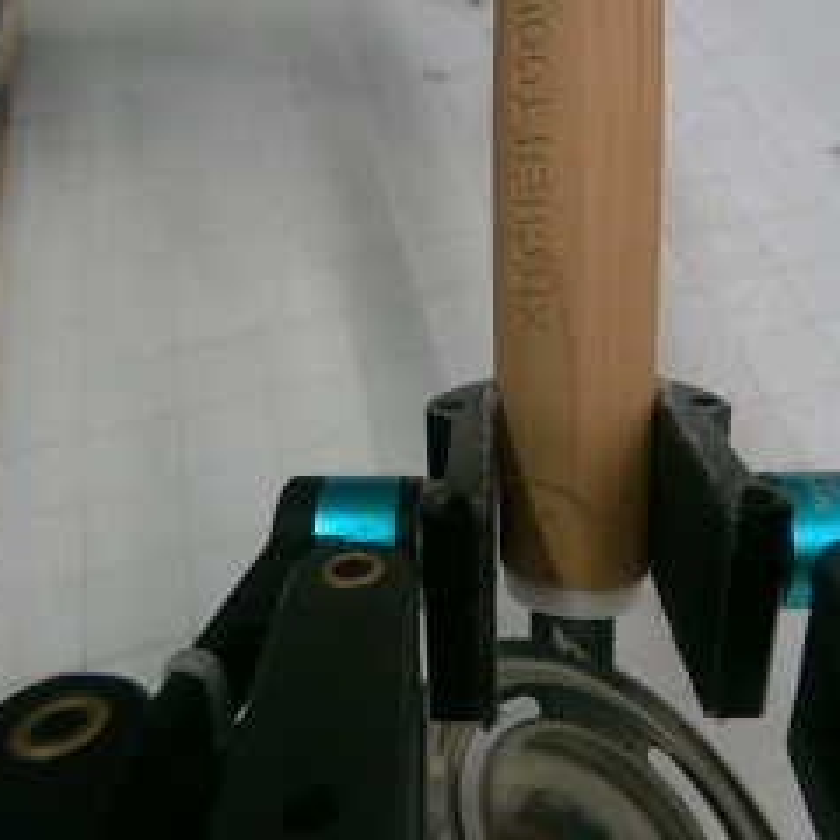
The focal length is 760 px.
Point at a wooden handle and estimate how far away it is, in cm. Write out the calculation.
Position in the image: (579, 68)
Edge pixels: (498, 297), (656, 297)
Span in pixels = 656 − 498 = 158 px
Real span ≈ 1.8 cm
Depth = focal length × real span / span in pixels = 760 × 1.8 / 158 = 8.7 cm
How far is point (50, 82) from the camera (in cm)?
27.3
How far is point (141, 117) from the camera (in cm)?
25.9
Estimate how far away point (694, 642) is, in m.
0.080
